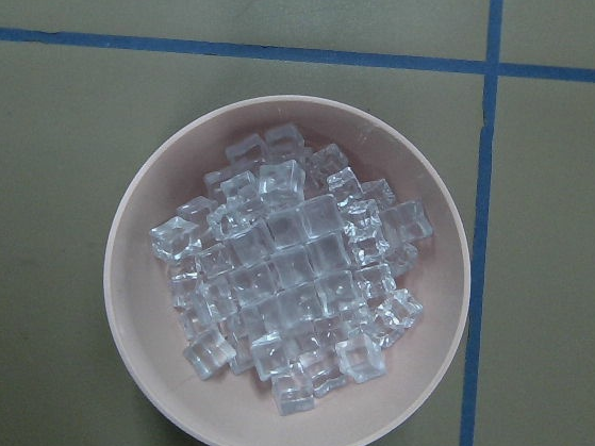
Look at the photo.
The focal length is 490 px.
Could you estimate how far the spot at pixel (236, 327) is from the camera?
Around 31.8 centimetres.
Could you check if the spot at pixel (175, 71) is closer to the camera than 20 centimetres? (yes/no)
No
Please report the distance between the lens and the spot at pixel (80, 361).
It's roughly 36.5 centimetres from the lens.
